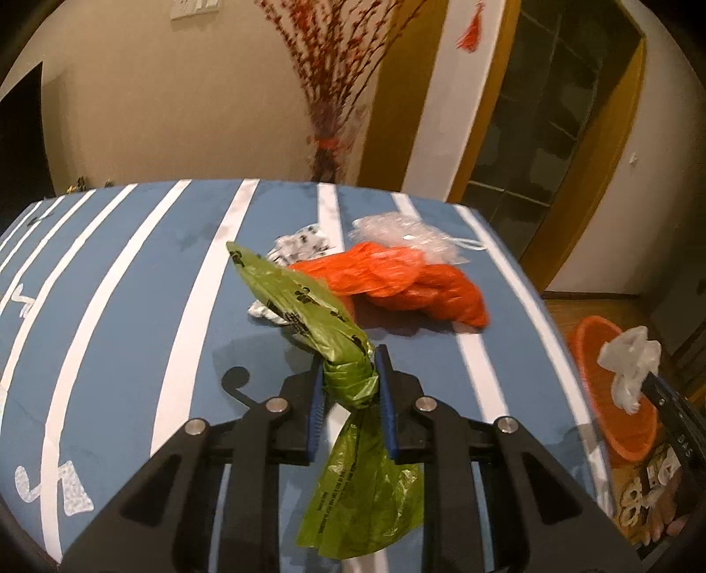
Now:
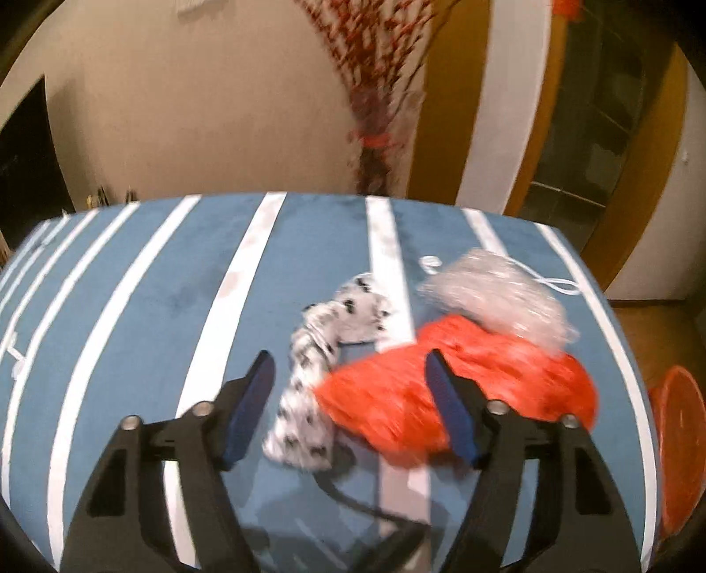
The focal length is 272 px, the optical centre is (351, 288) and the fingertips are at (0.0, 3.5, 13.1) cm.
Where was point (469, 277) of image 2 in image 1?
[382, 223]
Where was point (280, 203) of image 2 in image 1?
[255, 186]
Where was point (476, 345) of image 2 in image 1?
[381, 252]
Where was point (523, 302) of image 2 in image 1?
[419, 236]
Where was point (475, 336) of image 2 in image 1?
[381, 249]
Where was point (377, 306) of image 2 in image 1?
[322, 242]
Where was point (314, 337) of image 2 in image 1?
[281, 252]
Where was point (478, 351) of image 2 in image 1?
[381, 254]
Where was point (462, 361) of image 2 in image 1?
[371, 259]
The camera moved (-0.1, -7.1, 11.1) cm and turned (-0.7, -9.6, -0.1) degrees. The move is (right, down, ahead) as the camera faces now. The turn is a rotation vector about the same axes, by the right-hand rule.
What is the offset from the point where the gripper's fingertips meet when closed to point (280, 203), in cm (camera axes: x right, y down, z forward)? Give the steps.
Match in image 1: (255, 186)
Lens distortion: too large to triangulate
Depth ≈ 31.9 cm
Right of the camera ≈ -8.8 cm
Down from the camera ≈ -10.6 cm
Offset = (right, down, depth) − fingertips = (-8.8, -10.6, 31.9) − (0.0, 3.5, 13.1) = (-8.8, -14.1, 18.8) cm
Is that point where the fingertips would close? no
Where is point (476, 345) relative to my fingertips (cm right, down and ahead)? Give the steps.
Match in image 1: (381, 252)
Lens distortion: small
Without the rotation = (381, 252) rotated by (0.7, 9.6, 0.1) degrees = (429, 247)
Disparity in y = 247 − 345 = -98 px
Pixels from centre = 247 − 288 = -41 px
Depth = (focal length × move down − pixels from centre × move ahead) / disparity = (272 × (-7.1) − (-41) × 11.1) / (-98) = (-1931.2 − (-455.1)) / (-98) = -1476.1 / (-98) = 15.1 cm
Right of the camera ≈ 7.7 cm
Down from the camera ≈ 3.5 cm
Offset = (right, down, depth) − fingertips = (7.7, 3.5, 15.1) − (0.0, 3.5, 13.1) = (7.7, 0.0, 2.0) cm
Is that point where the fingertips would close? no
